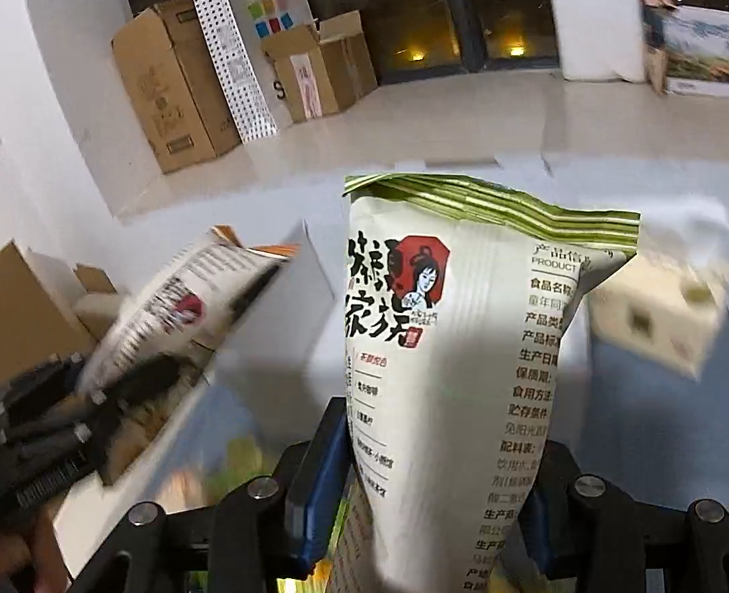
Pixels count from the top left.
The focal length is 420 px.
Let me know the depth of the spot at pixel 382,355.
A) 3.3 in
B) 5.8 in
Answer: A
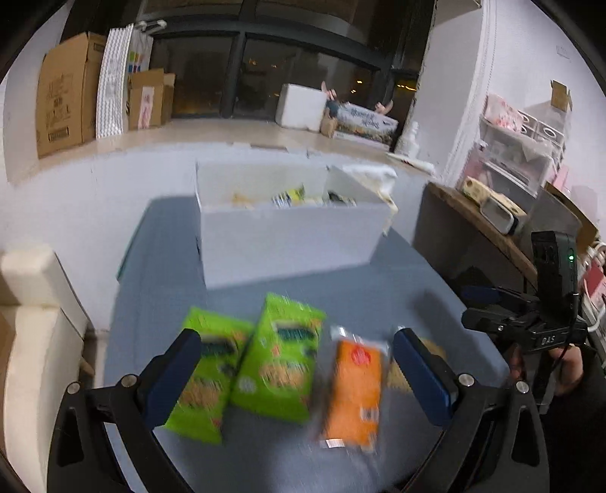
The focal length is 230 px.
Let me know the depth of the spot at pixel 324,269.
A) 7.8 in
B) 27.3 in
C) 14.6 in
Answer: C
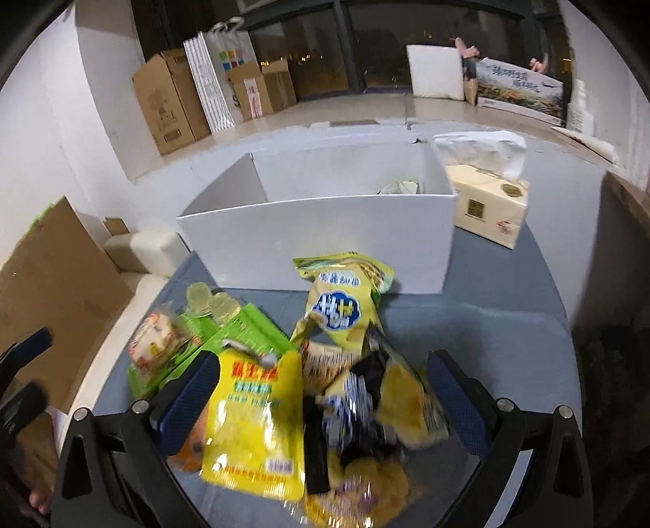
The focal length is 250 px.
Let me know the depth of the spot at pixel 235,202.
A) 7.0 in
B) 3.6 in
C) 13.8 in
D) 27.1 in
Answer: C
